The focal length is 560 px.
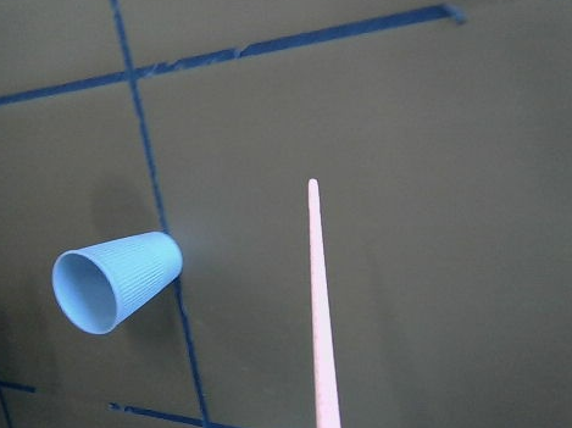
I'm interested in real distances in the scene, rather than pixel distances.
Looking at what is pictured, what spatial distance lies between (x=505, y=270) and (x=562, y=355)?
0.078 meters

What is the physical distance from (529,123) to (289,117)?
0.623 ft

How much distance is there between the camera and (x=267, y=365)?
57.1 cm

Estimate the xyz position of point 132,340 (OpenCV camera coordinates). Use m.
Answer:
(-0.182, 0.150, 0.661)

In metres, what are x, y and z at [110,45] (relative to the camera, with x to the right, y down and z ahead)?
(-0.172, -0.164, 0.560)

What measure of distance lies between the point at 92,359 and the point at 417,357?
427mm

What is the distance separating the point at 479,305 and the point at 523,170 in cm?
11.3

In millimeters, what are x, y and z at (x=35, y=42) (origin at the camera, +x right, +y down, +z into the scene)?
(-265, -182, 607)

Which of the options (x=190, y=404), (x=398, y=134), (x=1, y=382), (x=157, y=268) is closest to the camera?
(x=398, y=134)

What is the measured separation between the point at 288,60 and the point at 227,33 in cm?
6.3

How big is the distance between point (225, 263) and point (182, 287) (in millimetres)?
68

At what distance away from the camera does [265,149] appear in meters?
0.506

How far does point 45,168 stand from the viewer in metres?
0.653

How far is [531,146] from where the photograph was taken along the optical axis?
402mm

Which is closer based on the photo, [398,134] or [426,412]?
[398,134]

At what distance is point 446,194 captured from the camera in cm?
43.9

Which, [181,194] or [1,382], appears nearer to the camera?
[181,194]

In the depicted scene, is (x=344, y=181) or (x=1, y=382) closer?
(x=344, y=181)

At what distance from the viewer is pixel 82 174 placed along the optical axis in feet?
2.059

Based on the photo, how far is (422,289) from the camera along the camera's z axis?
46.9 cm

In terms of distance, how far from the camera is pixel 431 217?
45.0 cm

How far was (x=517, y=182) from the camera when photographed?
0.412 metres

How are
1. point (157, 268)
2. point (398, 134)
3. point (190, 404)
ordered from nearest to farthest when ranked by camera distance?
point (398, 134), point (157, 268), point (190, 404)
